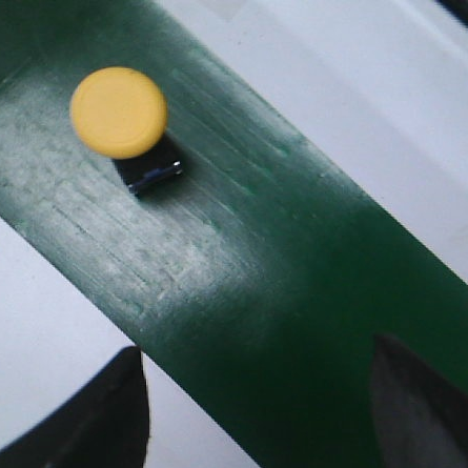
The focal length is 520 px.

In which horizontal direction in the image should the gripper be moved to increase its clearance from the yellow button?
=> right
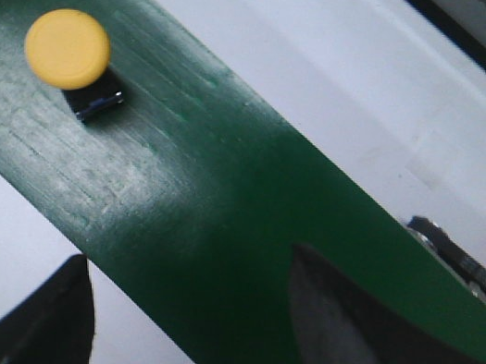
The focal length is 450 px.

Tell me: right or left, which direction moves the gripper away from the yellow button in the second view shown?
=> right
